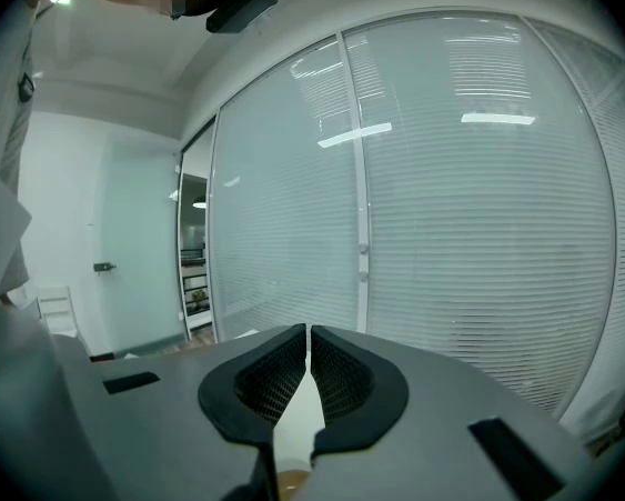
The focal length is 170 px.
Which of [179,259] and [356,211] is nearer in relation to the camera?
[356,211]

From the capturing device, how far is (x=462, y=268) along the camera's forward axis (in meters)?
0.431

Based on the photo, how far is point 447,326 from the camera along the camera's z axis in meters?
0.454

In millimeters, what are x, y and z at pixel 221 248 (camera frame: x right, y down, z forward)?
(-618, -10, 1051)

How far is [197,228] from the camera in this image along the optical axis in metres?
2.089

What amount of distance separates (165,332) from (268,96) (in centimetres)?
248.3

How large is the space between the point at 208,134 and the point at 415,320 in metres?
2.071

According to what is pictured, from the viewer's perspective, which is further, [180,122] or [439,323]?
[180,122]

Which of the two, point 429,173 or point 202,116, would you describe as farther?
point 202,116

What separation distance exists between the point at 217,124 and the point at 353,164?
1.263 meters

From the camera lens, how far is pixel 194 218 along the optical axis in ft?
6.749

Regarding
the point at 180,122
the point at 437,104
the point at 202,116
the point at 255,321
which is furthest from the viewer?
the point at 180,122

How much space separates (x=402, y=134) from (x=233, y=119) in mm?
1153

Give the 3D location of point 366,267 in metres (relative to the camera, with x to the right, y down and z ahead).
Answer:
(0.188, 0.059, 0.565)

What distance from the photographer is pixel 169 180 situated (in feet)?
4.751

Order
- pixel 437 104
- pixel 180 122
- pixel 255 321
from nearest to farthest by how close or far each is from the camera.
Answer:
1. pixel 437 104
2. pixel 255 321
3. pixel 180 122

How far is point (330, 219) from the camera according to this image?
655 mm

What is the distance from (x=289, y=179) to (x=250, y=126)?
54.4 centimetres

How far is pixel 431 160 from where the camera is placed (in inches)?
17.78

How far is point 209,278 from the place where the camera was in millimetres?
1161

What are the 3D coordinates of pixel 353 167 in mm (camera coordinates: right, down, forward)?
(160, -318, 590)

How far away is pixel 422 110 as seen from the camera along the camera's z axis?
1.425ft

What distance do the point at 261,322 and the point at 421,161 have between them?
106.3 centimetres
